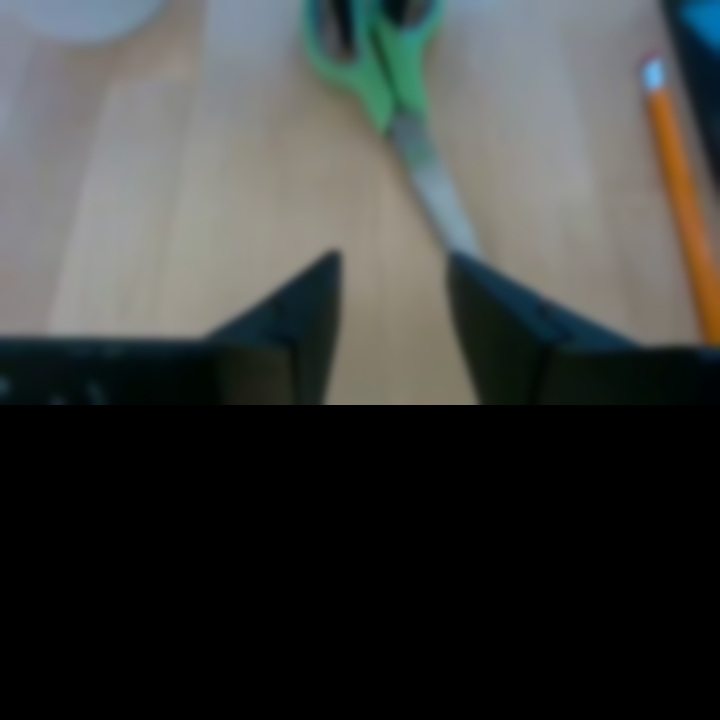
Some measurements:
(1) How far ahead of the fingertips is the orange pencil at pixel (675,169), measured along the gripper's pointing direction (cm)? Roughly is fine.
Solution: 5
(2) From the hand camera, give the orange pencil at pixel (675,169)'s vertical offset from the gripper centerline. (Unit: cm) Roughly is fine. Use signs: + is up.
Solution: 2
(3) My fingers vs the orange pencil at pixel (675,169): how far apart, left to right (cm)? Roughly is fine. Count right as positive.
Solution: 12
